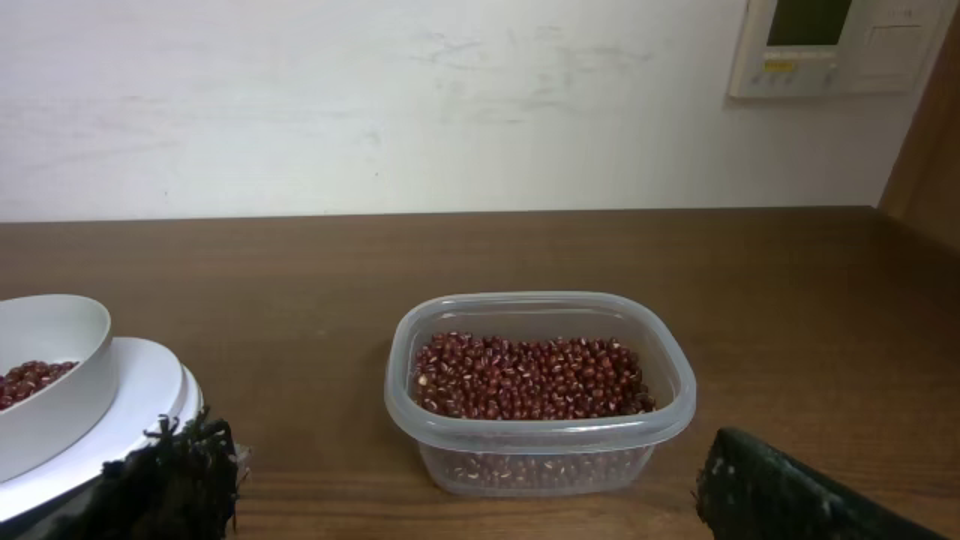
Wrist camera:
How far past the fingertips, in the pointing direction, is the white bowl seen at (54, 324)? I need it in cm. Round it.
19 cm
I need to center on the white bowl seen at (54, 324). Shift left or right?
Left
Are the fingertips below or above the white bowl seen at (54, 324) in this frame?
Below
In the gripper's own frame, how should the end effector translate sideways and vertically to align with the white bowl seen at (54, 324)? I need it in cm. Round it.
27 cm to the left, 9 cm down
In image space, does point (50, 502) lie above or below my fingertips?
Below
